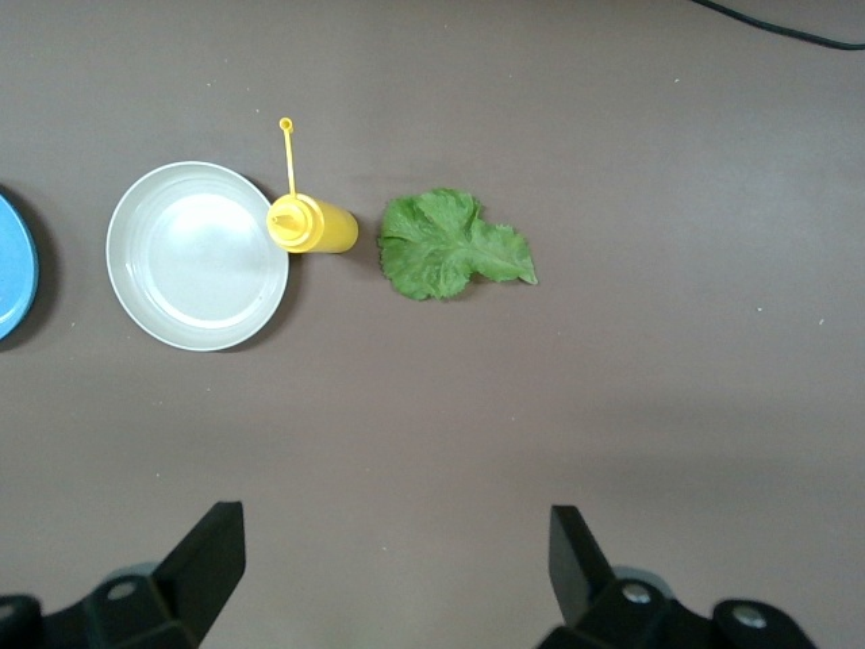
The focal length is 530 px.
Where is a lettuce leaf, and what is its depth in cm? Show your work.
Location: (437, 242)
Edges: (381, 254), (514, 231)
Apparent size = √((514 - 381)² + (254 - 231)²) = 135 px
True size ≈ 14.2 cm
Distance = focal length × true size / apparent size = 530 × 14.2 / 135 = 55.7 cm
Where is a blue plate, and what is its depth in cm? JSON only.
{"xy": [19, 267], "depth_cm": 57.2}
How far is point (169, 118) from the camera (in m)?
0.558
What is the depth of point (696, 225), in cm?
53.9
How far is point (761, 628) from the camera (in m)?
0.092
